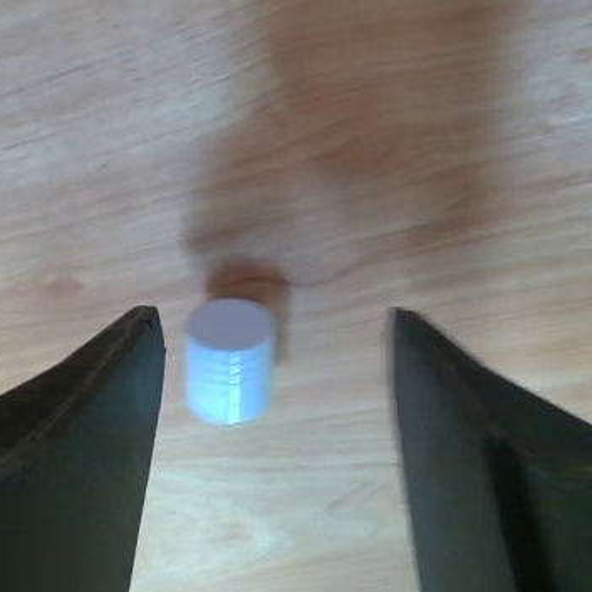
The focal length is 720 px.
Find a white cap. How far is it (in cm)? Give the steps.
Location: (232, 324)
Edge pixels: (225, 424), (232, 298)
Apparent size = √((232 − 225)² + (424 − 298)²) = 126 px
Actual size ≈ 2.9 cm
Distance from the camera = focal length × actual size ÷ apparent size = 720 × 2.9 ÷ 126 = 16.6 cm
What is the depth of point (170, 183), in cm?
15.5
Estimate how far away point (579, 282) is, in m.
0.152
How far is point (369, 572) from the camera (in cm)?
20.8
